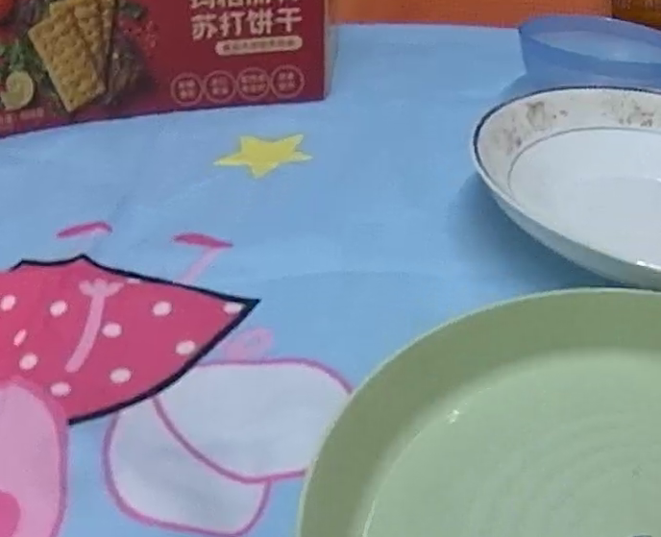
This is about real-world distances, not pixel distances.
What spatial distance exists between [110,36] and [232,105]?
8.5 cm

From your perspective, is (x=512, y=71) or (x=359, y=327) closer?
(x=359, y=327)

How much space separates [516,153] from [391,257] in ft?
0.275

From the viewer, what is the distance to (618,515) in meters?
0.148

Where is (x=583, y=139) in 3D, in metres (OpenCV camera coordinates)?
(0.117, -0.064, 0.321)

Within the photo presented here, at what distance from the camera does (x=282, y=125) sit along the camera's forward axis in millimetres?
378

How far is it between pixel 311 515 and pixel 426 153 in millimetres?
234

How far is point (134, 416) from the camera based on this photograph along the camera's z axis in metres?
0.204

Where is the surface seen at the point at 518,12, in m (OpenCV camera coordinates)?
(0.224, -0.335, 0.862)

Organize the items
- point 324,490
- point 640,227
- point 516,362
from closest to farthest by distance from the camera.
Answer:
point 324,490 < point 516,362 < point 640,227

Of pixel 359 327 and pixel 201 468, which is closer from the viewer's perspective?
pixel 201 468

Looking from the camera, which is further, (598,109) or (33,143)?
(33,143)

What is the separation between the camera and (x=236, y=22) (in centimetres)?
37.9

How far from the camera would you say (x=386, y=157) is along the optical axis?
1.108ft

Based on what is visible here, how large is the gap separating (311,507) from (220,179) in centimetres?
21.8

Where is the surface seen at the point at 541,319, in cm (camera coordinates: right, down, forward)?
(5.5, 1.3, 18.0)

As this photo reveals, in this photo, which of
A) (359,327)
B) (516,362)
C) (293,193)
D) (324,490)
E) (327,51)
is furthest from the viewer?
(327,51)

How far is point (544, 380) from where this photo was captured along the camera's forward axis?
0.575ft

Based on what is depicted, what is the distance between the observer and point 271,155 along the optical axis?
348 mm

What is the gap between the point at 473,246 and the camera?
268 mm

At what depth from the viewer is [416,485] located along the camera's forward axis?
0.506ft

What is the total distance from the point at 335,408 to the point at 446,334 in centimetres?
4.6

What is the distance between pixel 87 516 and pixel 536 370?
0.410ft
